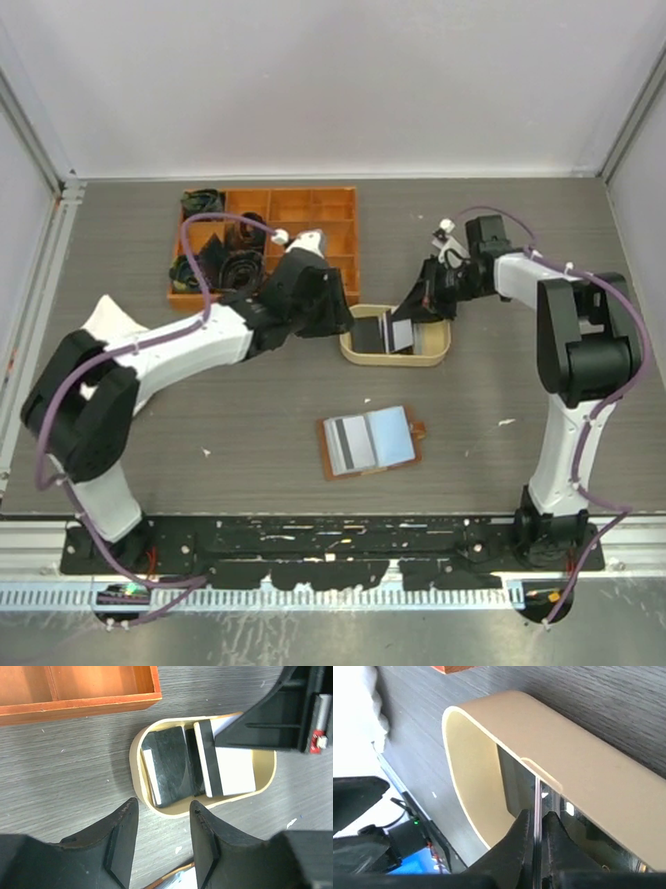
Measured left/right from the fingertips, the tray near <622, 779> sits 3.3 cm to the right.
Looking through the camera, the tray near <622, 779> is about 12.6 cm away.
